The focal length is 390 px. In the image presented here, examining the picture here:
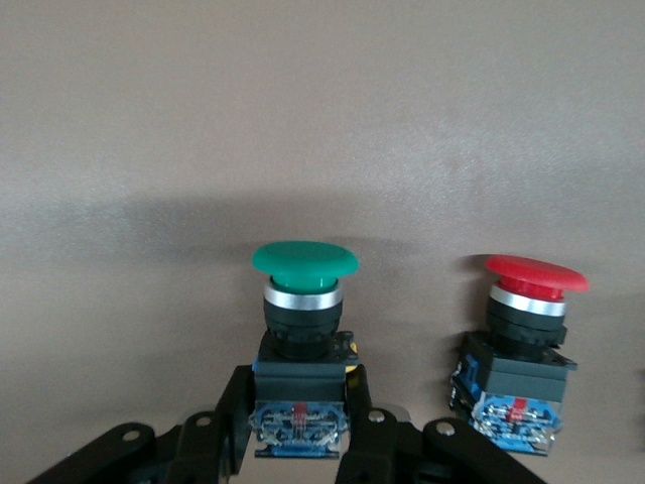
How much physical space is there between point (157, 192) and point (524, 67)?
0.563 feet

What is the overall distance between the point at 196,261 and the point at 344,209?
0.238 ft

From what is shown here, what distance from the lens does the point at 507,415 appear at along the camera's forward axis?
6.09 inches

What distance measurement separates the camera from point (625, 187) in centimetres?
17.1

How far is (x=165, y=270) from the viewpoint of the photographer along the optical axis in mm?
182

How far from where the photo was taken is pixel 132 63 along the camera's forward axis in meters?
0.173

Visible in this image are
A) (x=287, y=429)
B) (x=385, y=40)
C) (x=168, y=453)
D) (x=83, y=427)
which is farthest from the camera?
(x=83, y=427)

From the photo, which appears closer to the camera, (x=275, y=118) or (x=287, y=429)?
(x=287, y=429)

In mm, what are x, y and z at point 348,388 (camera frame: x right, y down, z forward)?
(8, 52, 139)

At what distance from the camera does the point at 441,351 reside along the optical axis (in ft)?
0.594

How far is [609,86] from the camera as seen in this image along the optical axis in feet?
0.548

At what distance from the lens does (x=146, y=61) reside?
172mm

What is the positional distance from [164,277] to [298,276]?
82mm

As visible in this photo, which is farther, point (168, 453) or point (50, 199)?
point (50, 199)

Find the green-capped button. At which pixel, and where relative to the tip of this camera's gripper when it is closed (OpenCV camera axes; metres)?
(304, 260), offset (0.004, -0.054, -0.028)

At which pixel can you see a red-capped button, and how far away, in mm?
(533, 272), 152 mm

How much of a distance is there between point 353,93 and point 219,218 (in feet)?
0.269

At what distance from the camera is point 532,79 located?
16.8cm

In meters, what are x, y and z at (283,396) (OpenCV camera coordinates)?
(-0.015, 0.055, 0.139)
